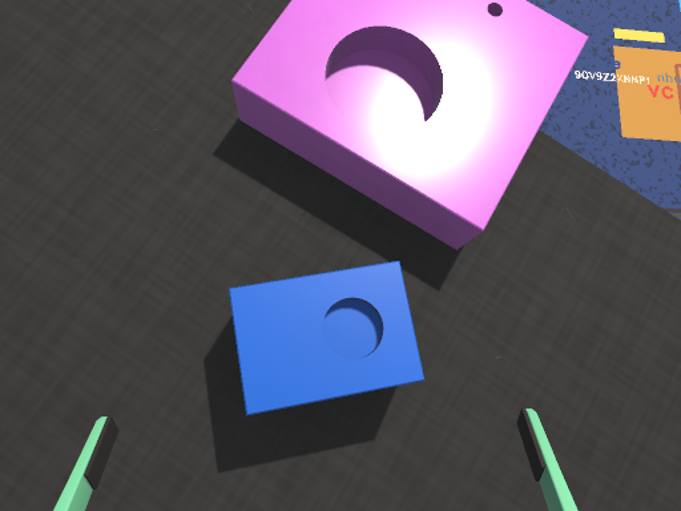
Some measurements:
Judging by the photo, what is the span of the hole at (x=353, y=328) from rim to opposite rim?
2.1 cm

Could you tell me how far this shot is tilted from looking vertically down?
14°

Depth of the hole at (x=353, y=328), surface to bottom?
0.5 cm

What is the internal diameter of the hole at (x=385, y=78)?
4.8 cm

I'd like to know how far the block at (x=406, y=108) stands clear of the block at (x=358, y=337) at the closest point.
2.9 cm

